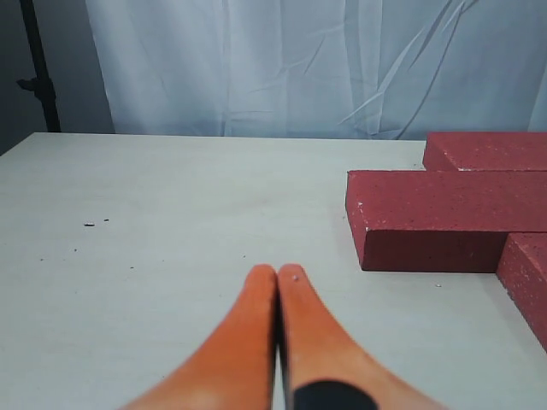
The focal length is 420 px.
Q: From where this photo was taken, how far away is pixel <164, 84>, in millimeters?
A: Approximately 728 mm.
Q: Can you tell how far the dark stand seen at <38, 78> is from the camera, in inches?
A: Somewhere near 29.0 in.
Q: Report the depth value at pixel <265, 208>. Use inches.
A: Roughly 19.9 in.
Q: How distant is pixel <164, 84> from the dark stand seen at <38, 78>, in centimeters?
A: Around 21.9 cm, point to point.
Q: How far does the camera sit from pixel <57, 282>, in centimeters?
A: It's 39.6 cm away.
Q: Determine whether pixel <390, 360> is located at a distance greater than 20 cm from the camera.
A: Yep.
